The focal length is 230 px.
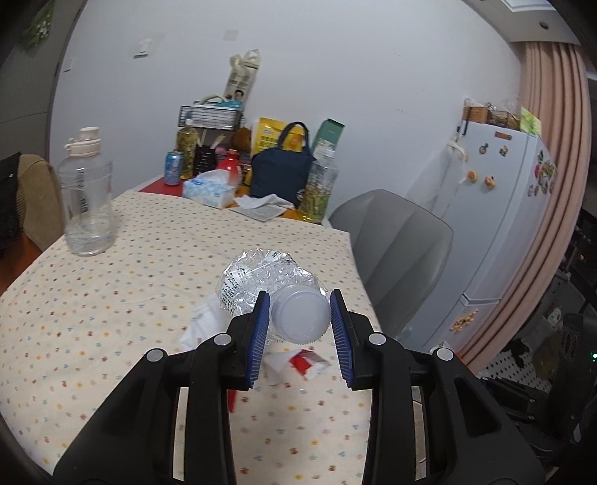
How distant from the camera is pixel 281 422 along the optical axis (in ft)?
0.629

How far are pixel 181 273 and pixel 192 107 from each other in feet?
2.544

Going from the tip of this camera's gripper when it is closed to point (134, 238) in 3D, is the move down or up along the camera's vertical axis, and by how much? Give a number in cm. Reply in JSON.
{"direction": "up", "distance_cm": 3.6}

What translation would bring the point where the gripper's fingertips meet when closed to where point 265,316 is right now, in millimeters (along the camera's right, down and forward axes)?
(-15, 3, -26)

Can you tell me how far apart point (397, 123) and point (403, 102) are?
4.90 inches

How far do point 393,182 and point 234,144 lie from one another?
2.730 ft

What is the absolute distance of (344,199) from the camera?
116.7cm

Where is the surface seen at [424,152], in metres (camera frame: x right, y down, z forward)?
(0.699, -0.483, 1.070)

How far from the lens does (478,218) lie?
2.841 feet

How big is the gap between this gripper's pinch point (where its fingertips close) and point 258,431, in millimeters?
178

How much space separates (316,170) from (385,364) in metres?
0.662

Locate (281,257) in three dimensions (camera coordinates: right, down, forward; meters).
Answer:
(-0.014, 0.016, 0.190)

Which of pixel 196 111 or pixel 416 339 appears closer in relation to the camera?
pixel 196 111

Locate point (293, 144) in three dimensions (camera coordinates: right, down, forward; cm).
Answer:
(-2.0, -37.0, 84.4)

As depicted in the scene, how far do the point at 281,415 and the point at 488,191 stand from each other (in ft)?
3.923

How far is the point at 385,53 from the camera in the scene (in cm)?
81.3

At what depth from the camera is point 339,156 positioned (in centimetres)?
106.1

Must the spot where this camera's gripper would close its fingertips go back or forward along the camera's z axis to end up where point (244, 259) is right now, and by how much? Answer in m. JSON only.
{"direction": "forward", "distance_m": 0.056}

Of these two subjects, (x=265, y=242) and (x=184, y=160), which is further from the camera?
(x=184, y=160)

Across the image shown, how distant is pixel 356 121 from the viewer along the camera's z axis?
985 mm

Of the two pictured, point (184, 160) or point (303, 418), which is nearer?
point (303, 418)

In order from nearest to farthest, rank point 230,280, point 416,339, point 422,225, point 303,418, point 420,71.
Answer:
point 230,280 < point 303,418 < point 422,225 < point 420,71 < point 416,339

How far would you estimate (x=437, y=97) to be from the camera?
3.021 feet

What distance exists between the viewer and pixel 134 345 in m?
0.211

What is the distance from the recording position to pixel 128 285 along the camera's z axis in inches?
11.33

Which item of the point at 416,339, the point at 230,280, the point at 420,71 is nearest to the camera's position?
the point at 230,280

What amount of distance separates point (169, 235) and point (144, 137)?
0.856 meters
